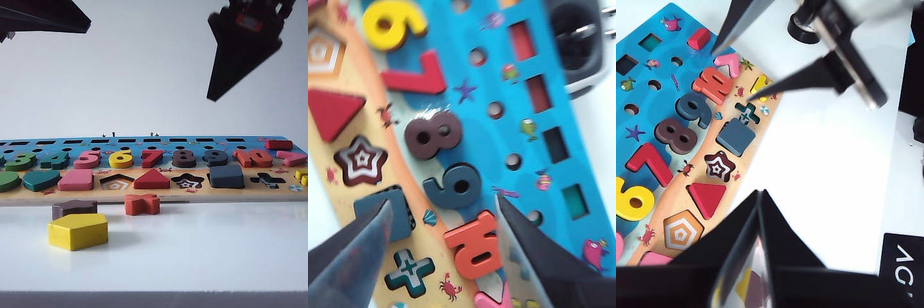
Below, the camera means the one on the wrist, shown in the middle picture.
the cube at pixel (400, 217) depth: 8.7 inches.
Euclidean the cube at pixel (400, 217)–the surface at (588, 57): 7.2 inches.
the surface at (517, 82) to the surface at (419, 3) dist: 3.5 inches.
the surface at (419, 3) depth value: 8.7 inches.
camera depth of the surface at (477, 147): 9.4 inches.
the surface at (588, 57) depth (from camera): 9.6 inches.
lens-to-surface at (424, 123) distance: 8.9 inches.
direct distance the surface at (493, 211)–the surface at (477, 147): 2.0 inches.
